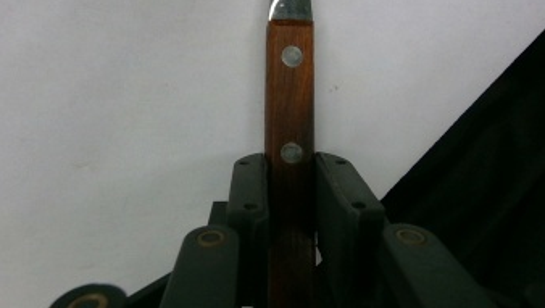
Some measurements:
Of pixel (162, 239) and pixel (389, 292), the more distant from the viewpoint is pixel (162, 239).
In this image, the depth of pixel (342, 152) is roughly 11.1 cm.
The camera is separated from pixel (144, 252) by 10.9 cm.
The depth of pixel (439, 121) is 11.2 cm.
The z-distance from the camera to pixel (100, 44) is 10.3 cm.
From where the picture was taken, pixel (120, 79) is about 10.4 cm away.
The distance from pixel (439, 121) to pixel (342, 152) is 3.2 cm.
